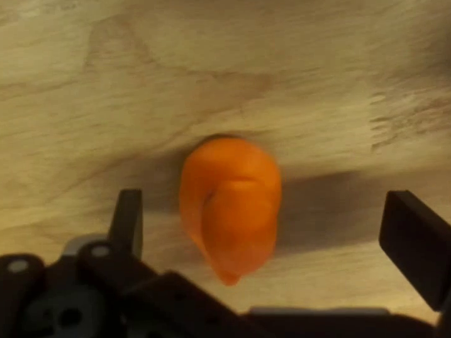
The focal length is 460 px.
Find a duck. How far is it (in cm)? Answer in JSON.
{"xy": [233, 208], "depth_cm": 14.1}
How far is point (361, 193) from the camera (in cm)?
17.6
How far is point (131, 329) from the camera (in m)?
0.10
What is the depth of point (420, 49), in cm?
15.4
